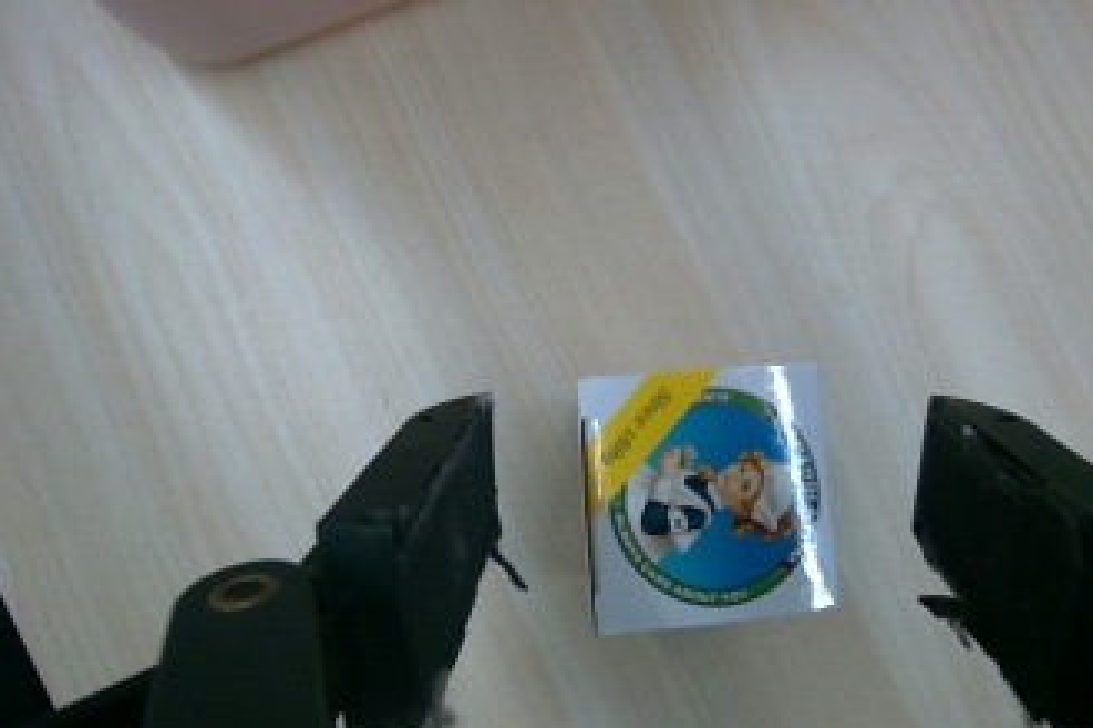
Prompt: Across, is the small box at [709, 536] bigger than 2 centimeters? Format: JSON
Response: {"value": true}

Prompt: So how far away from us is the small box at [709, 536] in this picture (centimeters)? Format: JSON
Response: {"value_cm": 12.5}

